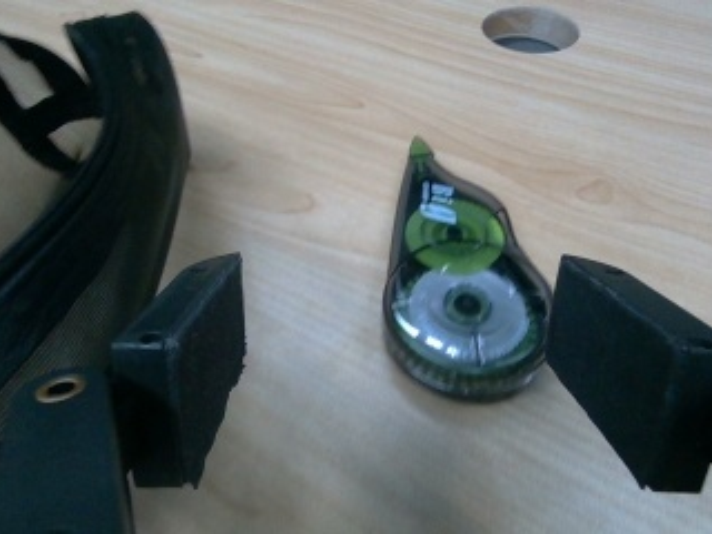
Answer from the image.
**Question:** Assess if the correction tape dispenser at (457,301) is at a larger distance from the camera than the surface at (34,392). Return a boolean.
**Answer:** True

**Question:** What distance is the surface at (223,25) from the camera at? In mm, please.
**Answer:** 271 mm

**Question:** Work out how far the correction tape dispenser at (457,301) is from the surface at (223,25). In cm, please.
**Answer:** 22.4 cm

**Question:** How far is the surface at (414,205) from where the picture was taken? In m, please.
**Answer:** 0.161 m

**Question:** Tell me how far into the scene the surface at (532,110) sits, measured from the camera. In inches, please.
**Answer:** 8.4 in

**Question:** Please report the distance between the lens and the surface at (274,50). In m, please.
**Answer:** 0.252 m

